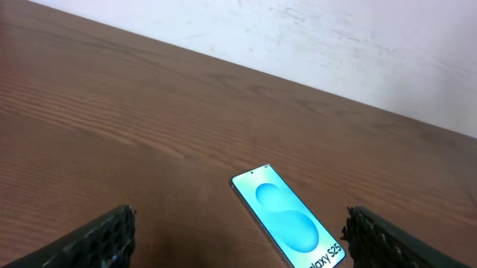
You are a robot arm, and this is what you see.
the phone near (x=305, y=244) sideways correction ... Right: 7.2 cm
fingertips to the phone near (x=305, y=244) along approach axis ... 11.2 cm
